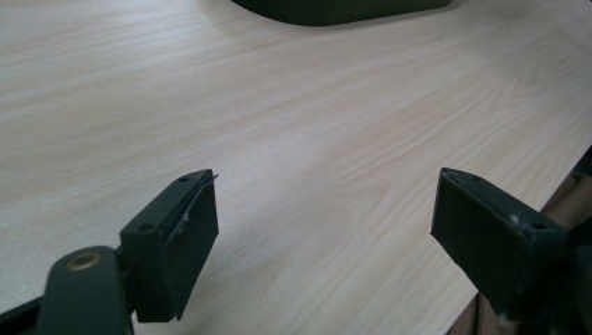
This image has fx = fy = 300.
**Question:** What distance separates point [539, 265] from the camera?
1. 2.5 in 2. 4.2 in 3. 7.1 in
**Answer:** 1

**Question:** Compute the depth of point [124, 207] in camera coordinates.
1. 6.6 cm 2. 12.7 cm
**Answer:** 2

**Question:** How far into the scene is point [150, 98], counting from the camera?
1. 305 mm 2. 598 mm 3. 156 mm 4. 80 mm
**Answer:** 3

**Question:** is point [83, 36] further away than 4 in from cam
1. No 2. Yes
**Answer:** 2

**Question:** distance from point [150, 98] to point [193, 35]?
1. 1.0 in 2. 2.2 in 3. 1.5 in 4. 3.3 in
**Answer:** 2

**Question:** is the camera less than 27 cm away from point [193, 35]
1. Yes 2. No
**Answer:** 1

